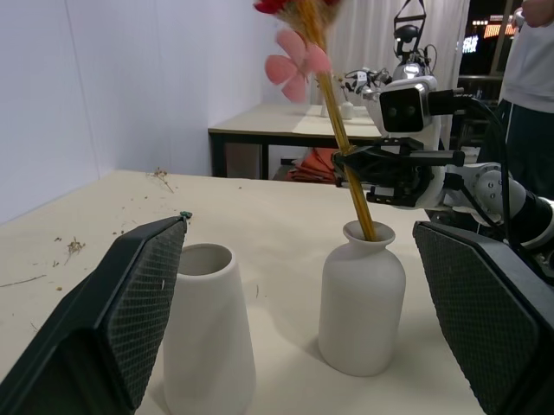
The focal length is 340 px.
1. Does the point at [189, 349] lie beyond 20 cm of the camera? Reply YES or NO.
YES
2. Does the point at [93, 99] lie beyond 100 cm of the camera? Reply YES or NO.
NO
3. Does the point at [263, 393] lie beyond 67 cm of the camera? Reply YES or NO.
NO
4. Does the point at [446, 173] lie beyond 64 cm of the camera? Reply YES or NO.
NO
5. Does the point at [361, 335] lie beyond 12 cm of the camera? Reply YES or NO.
YES
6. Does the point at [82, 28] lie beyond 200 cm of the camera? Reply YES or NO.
NO
